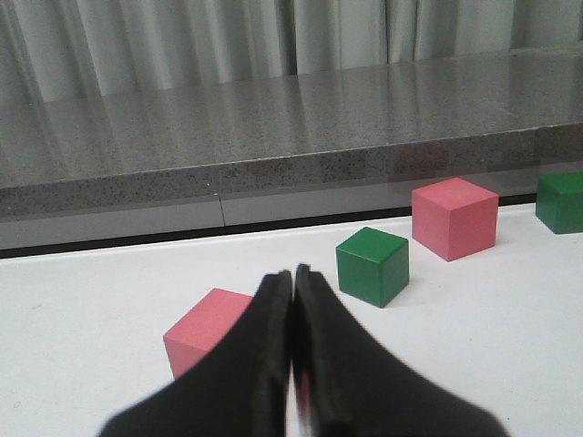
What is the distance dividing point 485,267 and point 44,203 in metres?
0.502

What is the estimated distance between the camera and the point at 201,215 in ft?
1.851

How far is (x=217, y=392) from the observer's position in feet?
0.218

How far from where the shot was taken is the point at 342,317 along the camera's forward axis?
94 millimetres

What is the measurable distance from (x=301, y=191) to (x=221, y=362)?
1.567 feet

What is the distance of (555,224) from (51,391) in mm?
502

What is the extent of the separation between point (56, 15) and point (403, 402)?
1262 mm

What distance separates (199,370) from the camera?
73mm

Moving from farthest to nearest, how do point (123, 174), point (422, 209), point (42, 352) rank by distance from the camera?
1. point (123, 174)
2. point (422, 209)
3. point (42, 352)

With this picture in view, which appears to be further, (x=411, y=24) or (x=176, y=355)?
(x=411, y=24)

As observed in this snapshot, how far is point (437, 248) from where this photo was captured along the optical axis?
0.466 meters

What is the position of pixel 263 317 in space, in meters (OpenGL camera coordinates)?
(-0.006, -0.025, -0.095)

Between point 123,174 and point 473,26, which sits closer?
point 123,174

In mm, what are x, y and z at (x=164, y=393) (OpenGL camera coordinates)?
(-19, -29, -67)

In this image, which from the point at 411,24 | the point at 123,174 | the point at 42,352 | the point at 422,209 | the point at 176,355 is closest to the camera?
the point at 176,355

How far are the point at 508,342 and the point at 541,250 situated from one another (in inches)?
5.76

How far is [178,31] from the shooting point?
110.1 centimetres

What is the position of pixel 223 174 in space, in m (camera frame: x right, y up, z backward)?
(-0.081, 0.028, -0.528)

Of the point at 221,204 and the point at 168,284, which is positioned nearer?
the point at 168,284

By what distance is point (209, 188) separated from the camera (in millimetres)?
536

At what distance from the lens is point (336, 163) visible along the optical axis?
1.716 ft

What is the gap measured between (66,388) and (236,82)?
0.876 m

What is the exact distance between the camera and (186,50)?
3.688 ft
